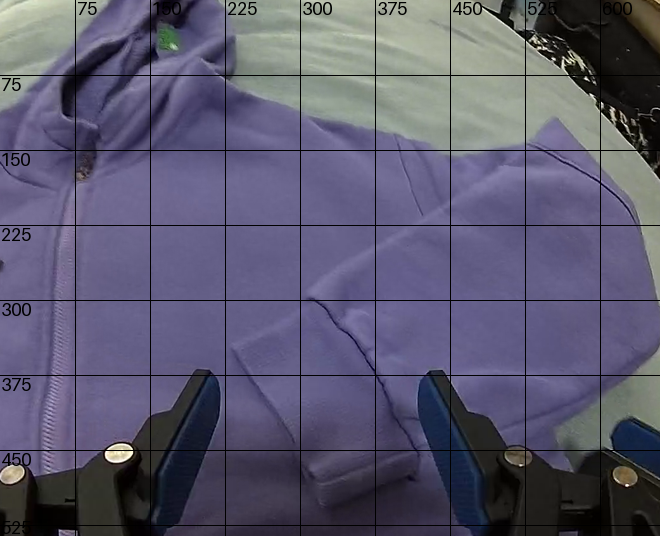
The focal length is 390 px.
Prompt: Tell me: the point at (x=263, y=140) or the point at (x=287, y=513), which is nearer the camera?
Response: point at (x=287, y=513)

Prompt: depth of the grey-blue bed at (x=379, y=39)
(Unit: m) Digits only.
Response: 0.419

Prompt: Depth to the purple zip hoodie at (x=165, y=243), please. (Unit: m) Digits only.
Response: 0.203

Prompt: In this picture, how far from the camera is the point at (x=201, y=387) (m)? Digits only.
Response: 0.101

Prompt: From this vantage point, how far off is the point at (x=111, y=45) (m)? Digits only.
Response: 0.269

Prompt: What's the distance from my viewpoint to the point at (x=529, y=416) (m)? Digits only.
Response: 0.160

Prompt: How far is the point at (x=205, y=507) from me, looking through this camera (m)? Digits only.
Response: 0.132

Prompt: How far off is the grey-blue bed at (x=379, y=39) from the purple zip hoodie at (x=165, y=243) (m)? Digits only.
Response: 0.377

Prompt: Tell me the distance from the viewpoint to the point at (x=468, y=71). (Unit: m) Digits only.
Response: 0.414

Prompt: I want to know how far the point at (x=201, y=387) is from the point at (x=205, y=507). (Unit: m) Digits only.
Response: 0.073

